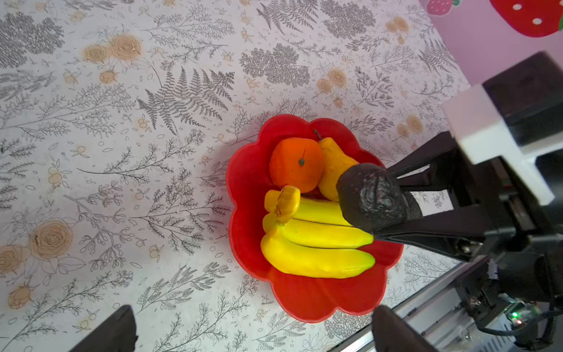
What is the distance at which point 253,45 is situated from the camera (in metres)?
0.423

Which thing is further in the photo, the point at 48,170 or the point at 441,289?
the point at 441,289

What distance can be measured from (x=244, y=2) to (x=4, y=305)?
52.2 centimetres

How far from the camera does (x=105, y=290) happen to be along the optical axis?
0.245 m

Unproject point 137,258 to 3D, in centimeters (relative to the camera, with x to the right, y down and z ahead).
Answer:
(-16.6, 8.9, 26.5)

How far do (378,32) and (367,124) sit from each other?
9.53 inches

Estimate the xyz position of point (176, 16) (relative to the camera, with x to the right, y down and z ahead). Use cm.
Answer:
(-17.4, -24.5, 38.5)

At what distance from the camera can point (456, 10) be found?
0.654 m

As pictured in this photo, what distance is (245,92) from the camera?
38.7 cm

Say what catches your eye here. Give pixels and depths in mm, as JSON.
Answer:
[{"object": "red fruit bowl", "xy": [313, 301], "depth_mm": 289}]

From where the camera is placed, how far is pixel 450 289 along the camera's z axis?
411mm

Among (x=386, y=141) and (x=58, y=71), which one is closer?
(x=58, y=71)

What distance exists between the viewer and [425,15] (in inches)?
25.86

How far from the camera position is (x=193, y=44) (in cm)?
37.9

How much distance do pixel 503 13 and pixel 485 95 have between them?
2.156 feet

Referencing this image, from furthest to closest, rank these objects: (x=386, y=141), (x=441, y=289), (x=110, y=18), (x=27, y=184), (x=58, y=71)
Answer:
(x=386, y=141)
(x=441, y=289)
(x=110, y=18)
(x=58, y=71)
(x=27, y=184)

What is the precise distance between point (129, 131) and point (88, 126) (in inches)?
1.85

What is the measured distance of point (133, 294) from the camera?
0.253m
